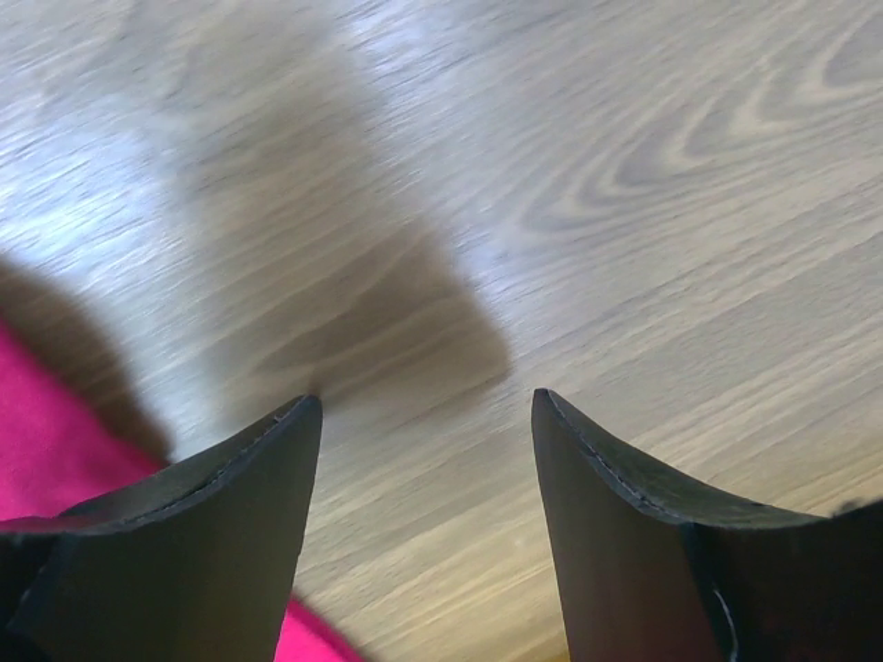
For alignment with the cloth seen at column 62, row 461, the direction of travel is left.
